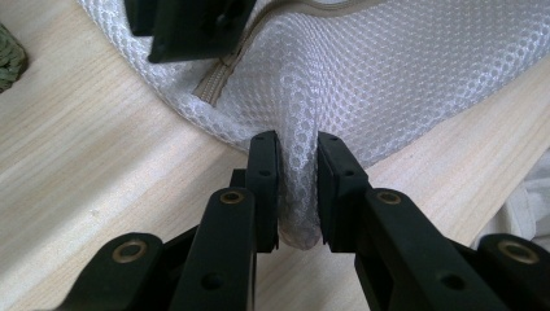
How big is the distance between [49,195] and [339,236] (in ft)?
0.343

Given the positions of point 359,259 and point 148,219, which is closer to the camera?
point 359,259

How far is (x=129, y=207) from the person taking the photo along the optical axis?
10.5 centimetres

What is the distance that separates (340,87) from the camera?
11.0cm

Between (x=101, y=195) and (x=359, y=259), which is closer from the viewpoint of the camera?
(x=359, y=259)

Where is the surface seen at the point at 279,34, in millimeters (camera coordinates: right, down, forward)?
(2, -44, 101)

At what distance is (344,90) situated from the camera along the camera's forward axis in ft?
0.360

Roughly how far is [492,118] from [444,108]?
46 millimetres

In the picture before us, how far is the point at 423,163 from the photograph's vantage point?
0.124 meters

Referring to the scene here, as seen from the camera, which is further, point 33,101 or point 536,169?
point 536,169

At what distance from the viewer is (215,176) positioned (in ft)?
0.366

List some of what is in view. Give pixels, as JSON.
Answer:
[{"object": "mesh", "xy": [298, 188]}]

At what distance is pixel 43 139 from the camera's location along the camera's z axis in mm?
106

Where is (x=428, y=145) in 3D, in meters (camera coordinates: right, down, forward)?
(0.069, -0.005, 0.126)

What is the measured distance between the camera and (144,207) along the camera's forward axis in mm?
106

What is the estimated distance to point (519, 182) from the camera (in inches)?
5.08

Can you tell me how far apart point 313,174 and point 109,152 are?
0.262 ft

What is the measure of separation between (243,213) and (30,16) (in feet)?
0.423
